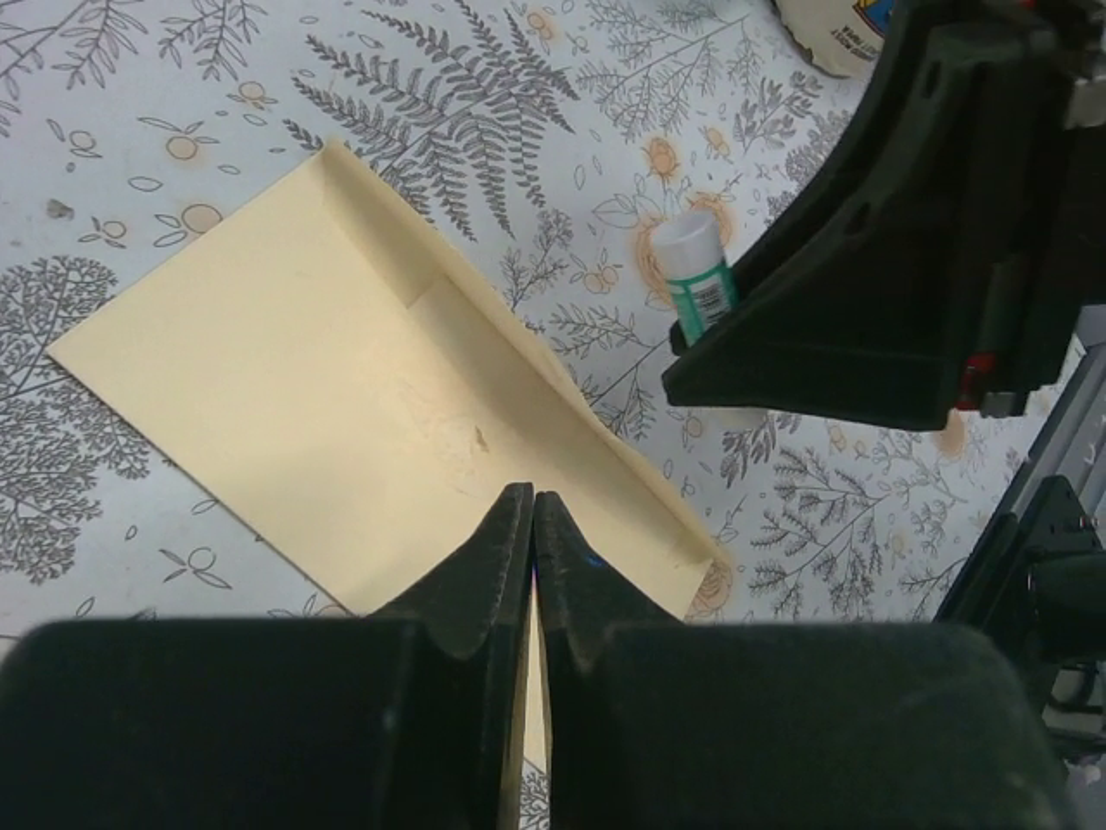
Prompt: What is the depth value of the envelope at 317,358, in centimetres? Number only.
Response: 22.0

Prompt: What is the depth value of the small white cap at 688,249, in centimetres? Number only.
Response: 19.5

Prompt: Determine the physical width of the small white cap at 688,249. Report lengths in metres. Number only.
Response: 0.020

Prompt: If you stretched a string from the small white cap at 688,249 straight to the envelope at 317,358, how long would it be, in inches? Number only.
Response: 4.8

